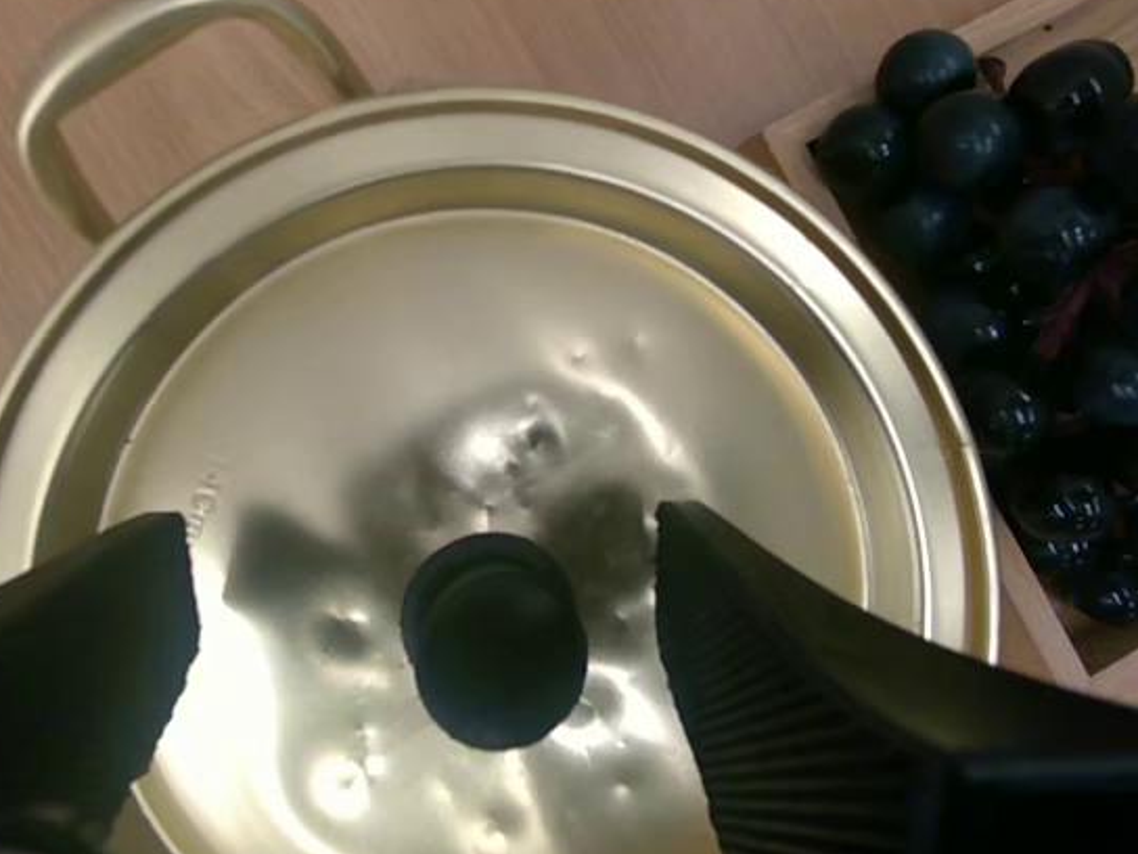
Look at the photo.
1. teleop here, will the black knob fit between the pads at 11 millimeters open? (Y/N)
N
